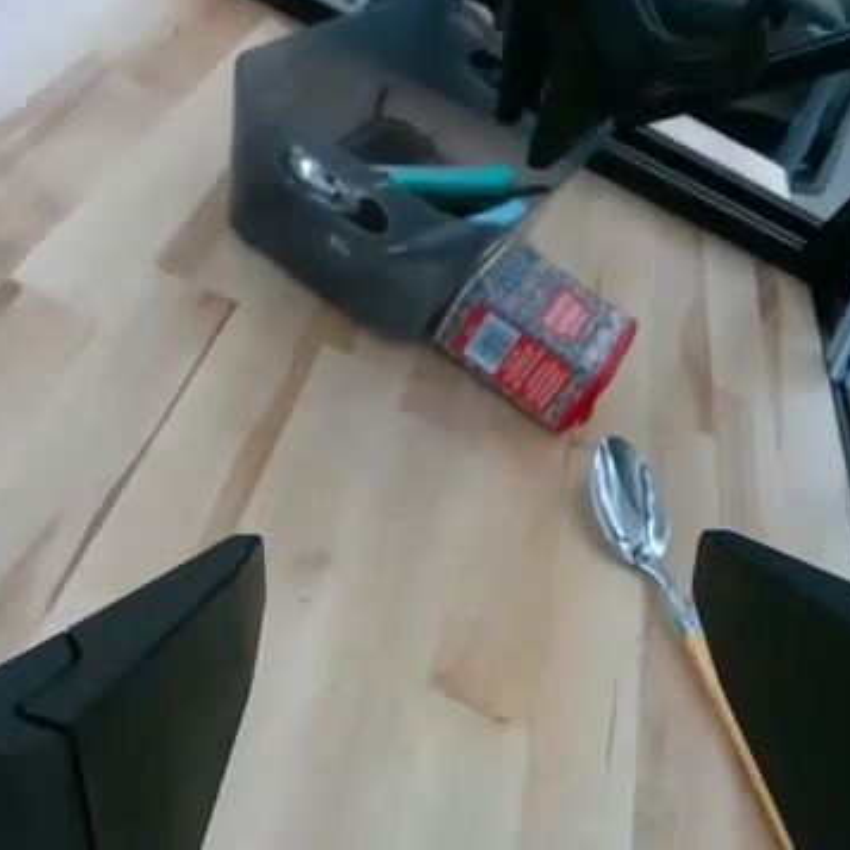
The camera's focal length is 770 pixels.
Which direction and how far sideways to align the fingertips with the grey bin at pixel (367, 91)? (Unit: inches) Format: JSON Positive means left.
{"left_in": 1.6}
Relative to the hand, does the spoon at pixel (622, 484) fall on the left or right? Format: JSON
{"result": "right"}
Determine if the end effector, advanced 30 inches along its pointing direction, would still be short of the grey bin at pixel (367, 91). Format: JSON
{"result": false}
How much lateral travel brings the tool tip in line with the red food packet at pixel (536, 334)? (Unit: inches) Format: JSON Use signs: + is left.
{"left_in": -1.8}
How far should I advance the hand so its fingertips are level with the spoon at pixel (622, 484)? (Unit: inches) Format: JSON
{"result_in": 9.4}
